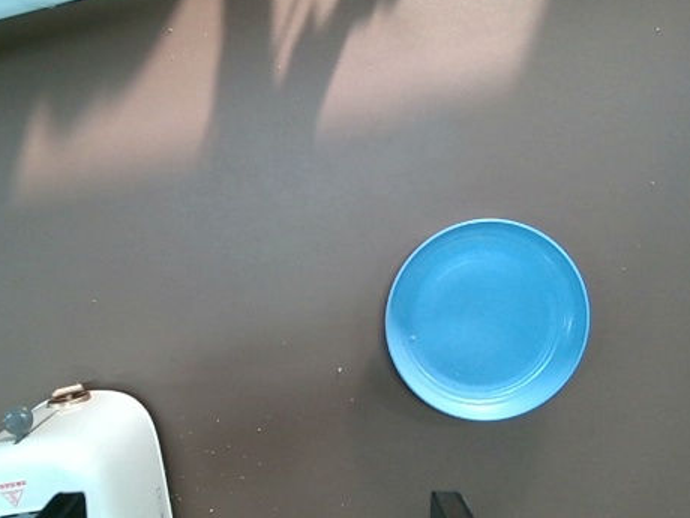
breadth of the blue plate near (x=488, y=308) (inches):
7.7
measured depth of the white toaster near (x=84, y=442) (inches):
17.9
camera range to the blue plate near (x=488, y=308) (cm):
57.9
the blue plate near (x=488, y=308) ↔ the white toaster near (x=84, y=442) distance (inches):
15.4
